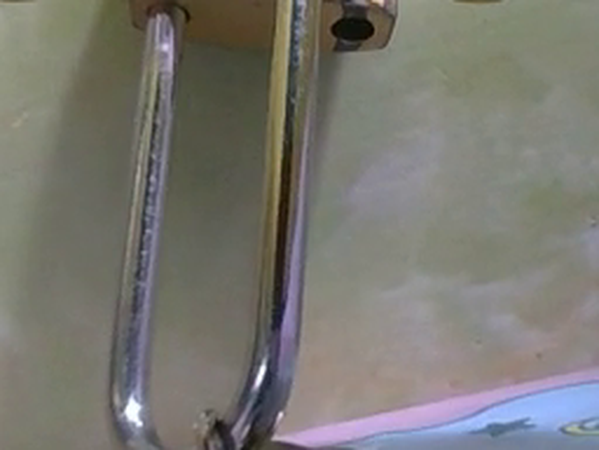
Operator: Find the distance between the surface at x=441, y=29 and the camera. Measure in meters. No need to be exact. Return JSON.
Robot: {"result_m": 0.12}
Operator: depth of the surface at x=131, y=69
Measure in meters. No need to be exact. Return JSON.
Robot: {"result_m": 0.12}
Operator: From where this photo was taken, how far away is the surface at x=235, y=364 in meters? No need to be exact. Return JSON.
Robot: {"result_m": 0.12}
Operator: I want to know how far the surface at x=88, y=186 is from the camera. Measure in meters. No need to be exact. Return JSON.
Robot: {"result_m": 0.12}
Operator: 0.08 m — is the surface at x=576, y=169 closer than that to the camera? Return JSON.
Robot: {"result": false}
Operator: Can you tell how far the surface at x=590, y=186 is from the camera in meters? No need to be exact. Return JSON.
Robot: {"result_m": 0.12}
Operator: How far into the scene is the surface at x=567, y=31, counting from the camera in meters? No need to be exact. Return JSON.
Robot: {"result_m": 0.12}
